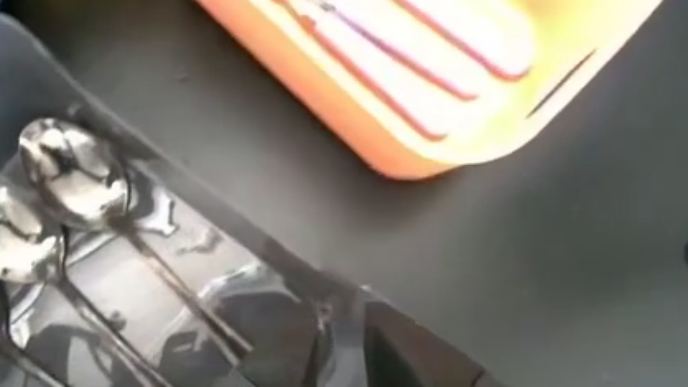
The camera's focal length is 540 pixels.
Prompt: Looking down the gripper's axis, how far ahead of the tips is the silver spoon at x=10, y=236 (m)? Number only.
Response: 0.114

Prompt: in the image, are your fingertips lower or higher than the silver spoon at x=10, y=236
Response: lower

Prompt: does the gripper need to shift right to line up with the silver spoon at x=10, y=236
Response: no

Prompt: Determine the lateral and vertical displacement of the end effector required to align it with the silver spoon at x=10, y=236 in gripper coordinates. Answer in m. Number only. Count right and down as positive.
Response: -0.128, 0.024

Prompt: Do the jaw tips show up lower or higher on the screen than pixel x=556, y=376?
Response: higher

